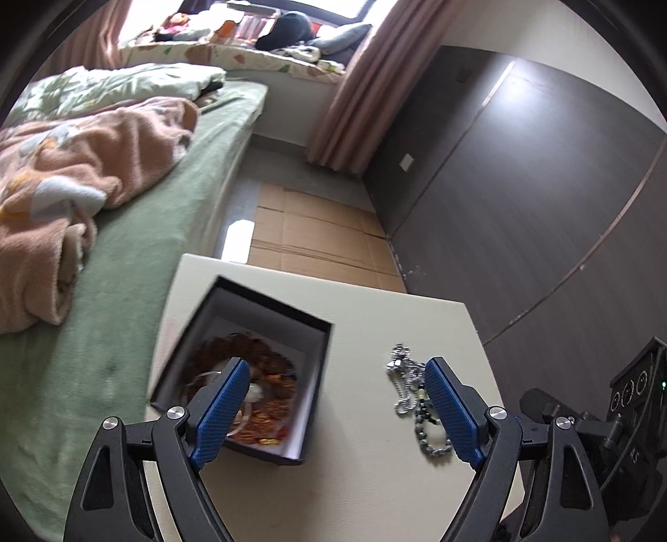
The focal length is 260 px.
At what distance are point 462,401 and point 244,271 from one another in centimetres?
24.9

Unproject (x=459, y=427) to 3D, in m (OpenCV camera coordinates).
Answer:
(0.043, 0.048, 0.072)

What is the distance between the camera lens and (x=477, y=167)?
2.545 feet

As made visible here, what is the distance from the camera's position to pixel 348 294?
0.315 meters

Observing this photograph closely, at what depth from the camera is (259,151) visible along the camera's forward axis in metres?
1.400

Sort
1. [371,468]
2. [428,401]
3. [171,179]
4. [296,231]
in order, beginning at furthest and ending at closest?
[296,231], [171,179], [428,401], [371,468]

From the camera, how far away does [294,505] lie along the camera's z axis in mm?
146

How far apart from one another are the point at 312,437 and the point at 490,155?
0.996 metres

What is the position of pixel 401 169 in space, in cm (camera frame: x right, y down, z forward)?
(35.9, -65.2, 125.0)

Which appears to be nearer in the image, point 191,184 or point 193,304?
point 193,304

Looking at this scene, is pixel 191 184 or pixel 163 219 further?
pixel 191 184

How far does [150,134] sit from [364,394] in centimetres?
46.3

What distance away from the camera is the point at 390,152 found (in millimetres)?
1372

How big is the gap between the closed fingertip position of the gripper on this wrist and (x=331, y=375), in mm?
119

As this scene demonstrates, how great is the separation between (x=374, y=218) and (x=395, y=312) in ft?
3.794

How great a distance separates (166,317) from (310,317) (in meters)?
0.135

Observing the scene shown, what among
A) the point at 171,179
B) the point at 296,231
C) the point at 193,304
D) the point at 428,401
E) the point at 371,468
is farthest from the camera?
the point at 296,231

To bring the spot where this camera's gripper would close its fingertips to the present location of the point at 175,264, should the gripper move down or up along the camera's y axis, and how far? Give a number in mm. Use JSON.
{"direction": "up", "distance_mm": 63}

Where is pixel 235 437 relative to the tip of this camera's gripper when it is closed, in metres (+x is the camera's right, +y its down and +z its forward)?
(-0.069, 0.067, 0.017)

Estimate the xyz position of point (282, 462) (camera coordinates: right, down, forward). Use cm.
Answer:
(-3.5, 11.4, 14.0)

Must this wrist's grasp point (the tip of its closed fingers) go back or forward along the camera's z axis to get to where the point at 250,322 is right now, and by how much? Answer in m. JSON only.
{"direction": "forward", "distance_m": 0.088}

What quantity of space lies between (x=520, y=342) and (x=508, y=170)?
0.554 metres

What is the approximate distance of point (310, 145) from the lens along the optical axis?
53.96 inches

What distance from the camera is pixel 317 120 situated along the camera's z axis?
1.345 meters

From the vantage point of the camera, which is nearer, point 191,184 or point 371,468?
point 371,468

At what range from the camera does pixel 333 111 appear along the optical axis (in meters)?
1.184

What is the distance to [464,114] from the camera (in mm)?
825
